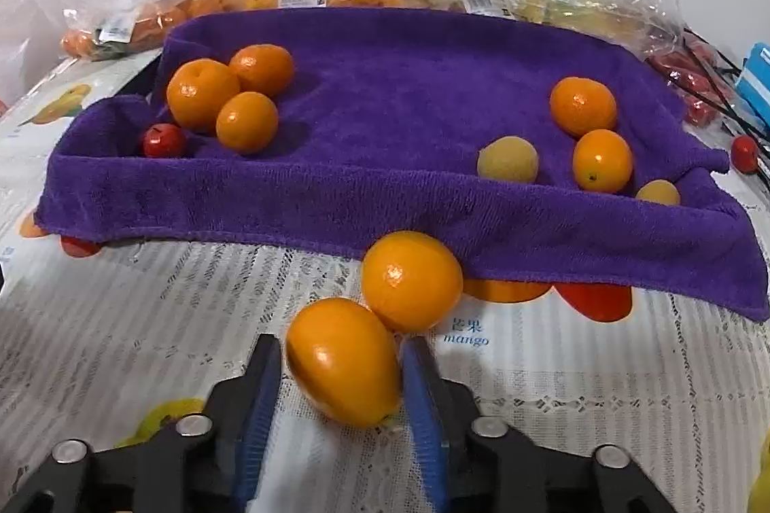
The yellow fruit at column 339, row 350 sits four inches from the camera.
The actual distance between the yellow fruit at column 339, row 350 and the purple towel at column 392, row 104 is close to seven inches.
